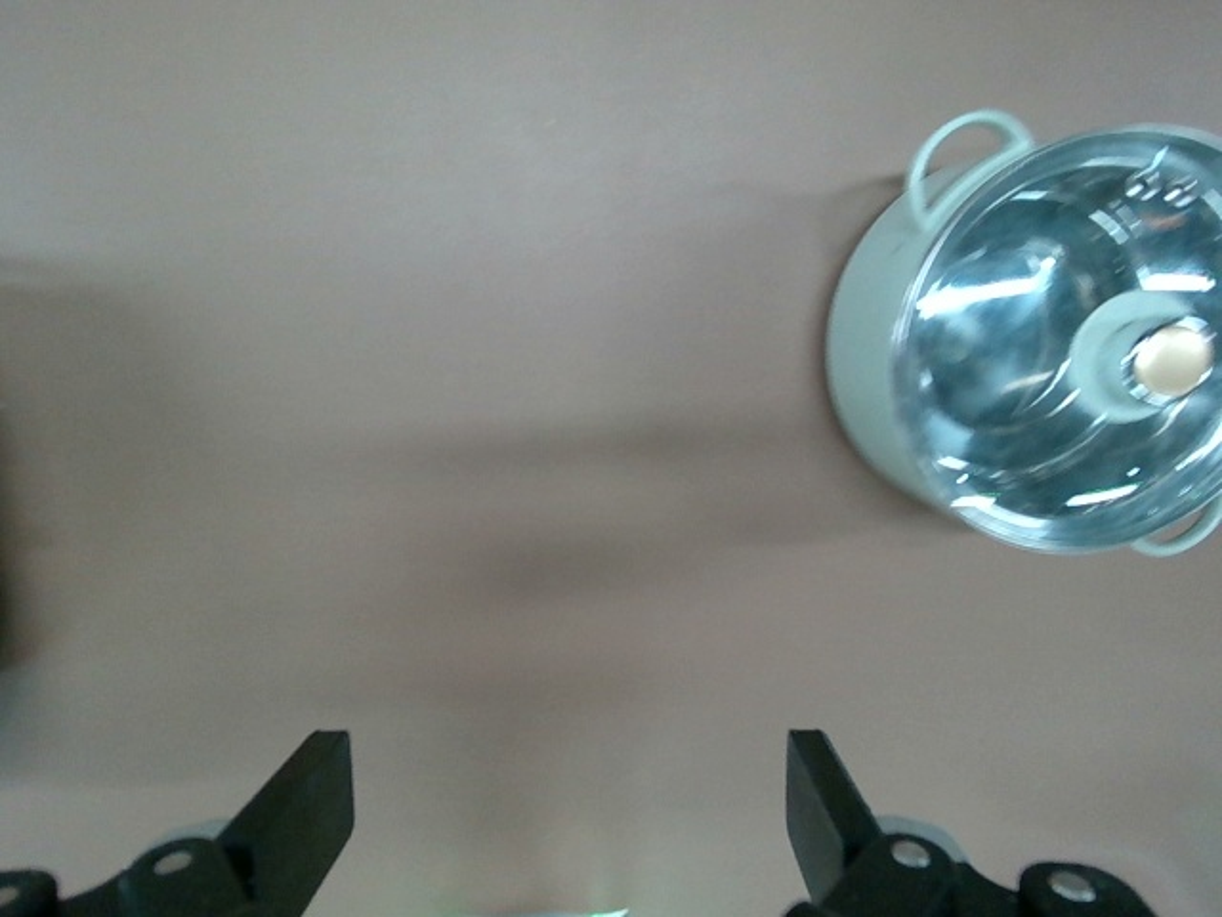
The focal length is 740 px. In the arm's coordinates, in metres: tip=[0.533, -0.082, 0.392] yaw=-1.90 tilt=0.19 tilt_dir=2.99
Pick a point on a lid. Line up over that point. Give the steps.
Lid: pixel (1110, 402)
Spot straight below the gripper: (583, 402)
Error right in the image ~ 0.278 m
Error up in the image ~ 0.027 m
Image right, in the arm's axes = (cos(yaw), sin(yaw)) = (cos(-1.90), sin(-1.90)) = (-0.323, -0.946)
Image up, in the arm's axes = (-sin(yaw), cos(yaw)) = (0.946, -0.323)
Move = error right * image right + error up * image up = 0.278 * (-0.323, -0.946) + 0.027 * (0.946, -0.323) = (-0.064, -0.272) m
Target = tip + move = (0.533, -0.082) + (-0.064, -0.272) = (0.469, -0.354) m
Distance to move = sqrt((-0.064)**2 + (-0.272)**2) = 0.279 m
Lined up already (within 0.02 m)? 0.279 >= 0.02, so no
